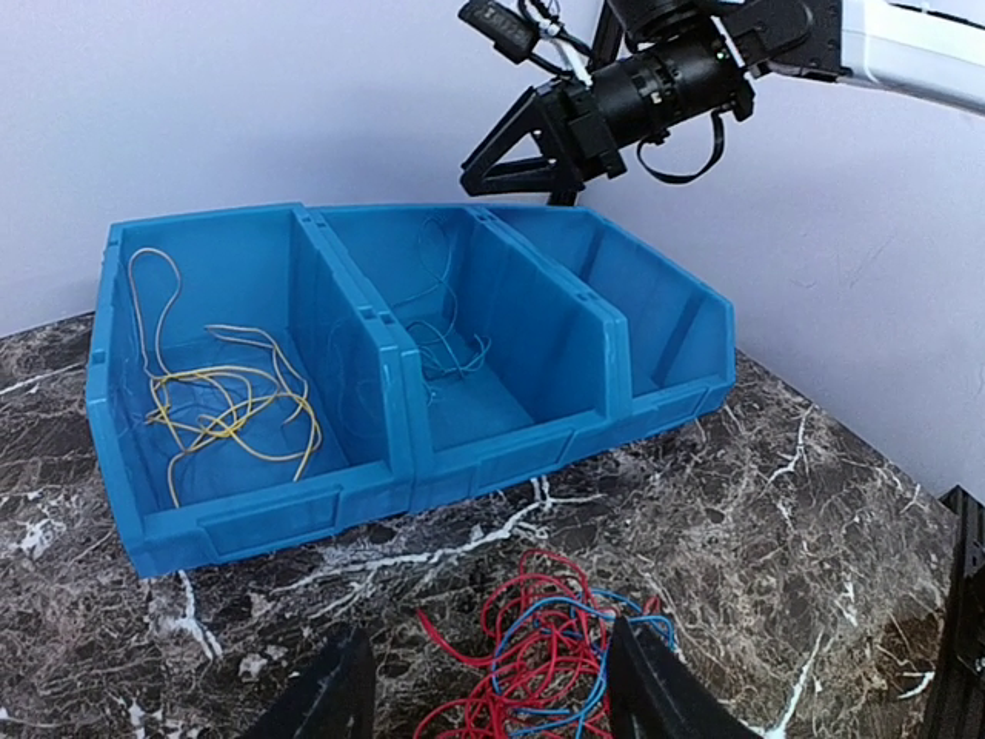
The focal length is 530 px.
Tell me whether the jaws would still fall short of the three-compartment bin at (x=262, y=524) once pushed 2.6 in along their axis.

yes

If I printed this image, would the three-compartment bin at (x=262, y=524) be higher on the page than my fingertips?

yes

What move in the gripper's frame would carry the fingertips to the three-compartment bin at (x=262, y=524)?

left by 4.3 in, down by 3.0 in, forward by 4.8 in

